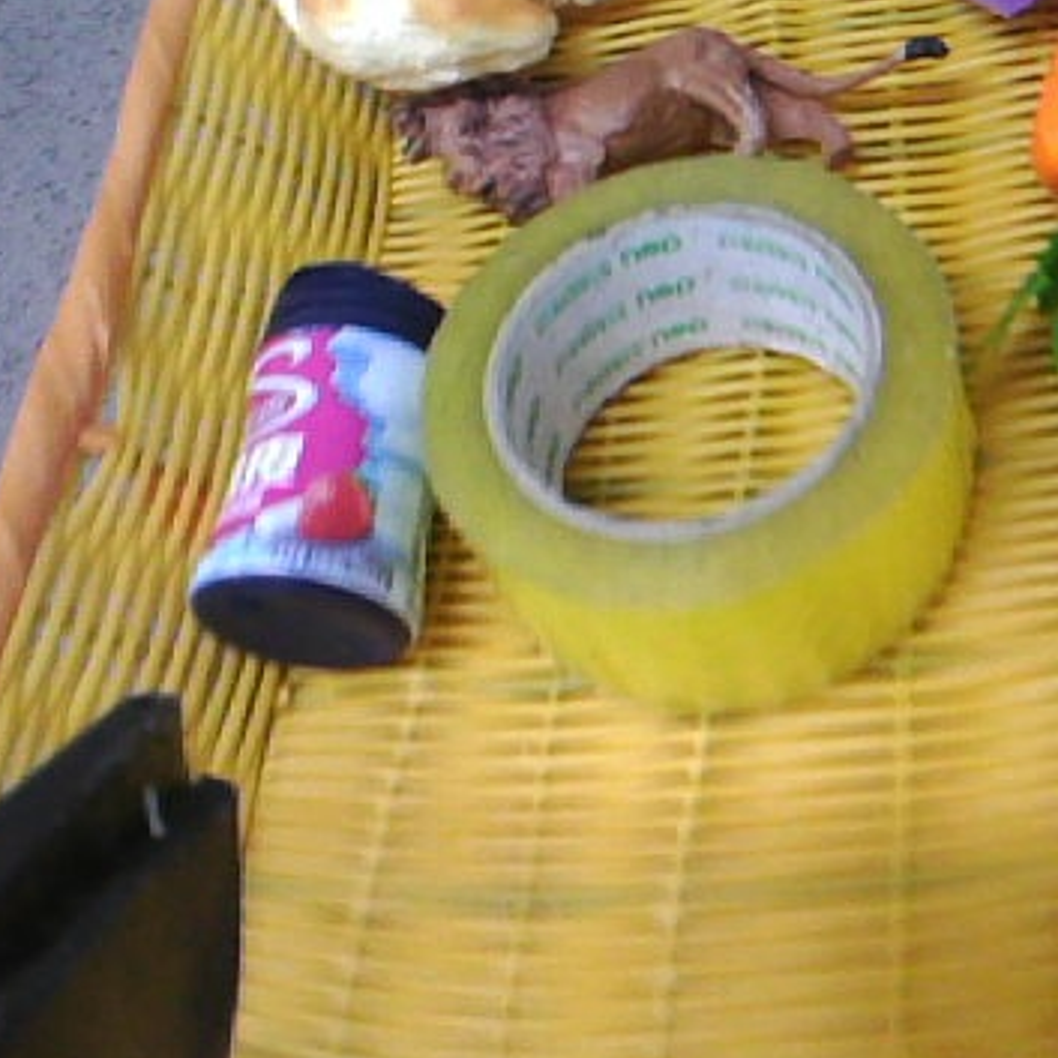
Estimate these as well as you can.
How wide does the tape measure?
4.2 inches
